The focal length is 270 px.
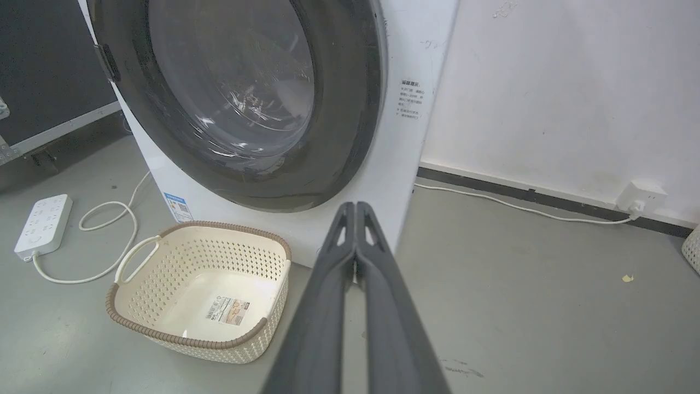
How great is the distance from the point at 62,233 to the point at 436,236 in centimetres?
110.6

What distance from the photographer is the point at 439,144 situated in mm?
918

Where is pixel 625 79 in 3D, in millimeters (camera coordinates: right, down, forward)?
(720, -300, 647)

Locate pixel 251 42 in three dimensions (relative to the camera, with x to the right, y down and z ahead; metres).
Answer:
(-0.147, -0.234, 0.404)

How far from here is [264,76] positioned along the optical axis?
1.415 feet

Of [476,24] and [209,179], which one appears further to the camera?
[476,24]

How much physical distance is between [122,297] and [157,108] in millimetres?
347

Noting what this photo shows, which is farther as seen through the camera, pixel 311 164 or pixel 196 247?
pixel 196 247

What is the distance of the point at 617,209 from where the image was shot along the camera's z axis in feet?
2.748

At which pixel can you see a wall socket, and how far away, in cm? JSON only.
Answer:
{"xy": [639, 197], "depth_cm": 78.0}

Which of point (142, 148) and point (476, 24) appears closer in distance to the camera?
point (142, 148)

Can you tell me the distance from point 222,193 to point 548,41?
864 millimetres

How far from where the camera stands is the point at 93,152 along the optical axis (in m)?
1.093

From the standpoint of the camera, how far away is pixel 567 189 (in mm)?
855

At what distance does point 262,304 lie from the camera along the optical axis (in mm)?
604

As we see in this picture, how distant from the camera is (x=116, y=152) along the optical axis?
1099 mm

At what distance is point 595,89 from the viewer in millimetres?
680

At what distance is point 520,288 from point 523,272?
0.189ft
